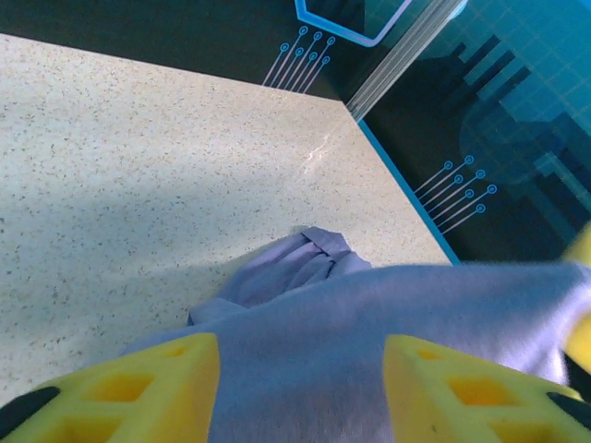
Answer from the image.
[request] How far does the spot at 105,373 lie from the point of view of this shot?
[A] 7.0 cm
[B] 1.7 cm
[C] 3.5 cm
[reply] A
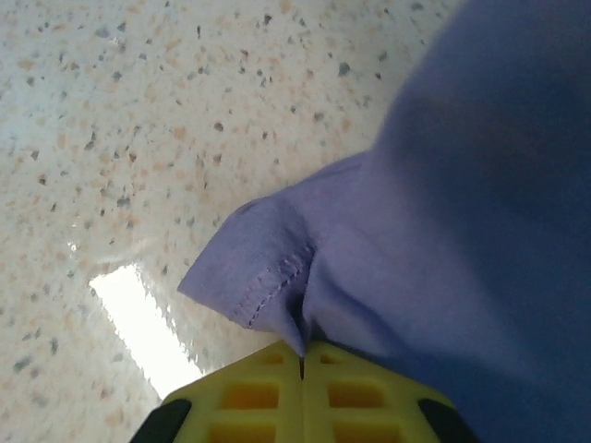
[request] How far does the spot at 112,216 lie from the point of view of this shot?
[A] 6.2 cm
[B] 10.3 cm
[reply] B
